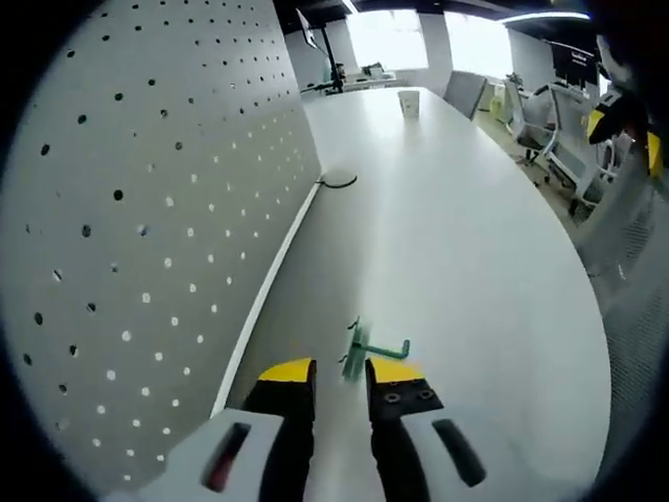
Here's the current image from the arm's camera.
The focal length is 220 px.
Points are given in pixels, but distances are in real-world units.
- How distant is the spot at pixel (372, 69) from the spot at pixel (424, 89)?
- 243.3 cm
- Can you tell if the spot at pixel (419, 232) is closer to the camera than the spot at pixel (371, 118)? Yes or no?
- yes
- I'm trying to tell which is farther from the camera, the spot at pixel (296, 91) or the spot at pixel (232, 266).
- the spot at pixel (296, 91)
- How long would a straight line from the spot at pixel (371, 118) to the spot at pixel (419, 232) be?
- 53.1 cm
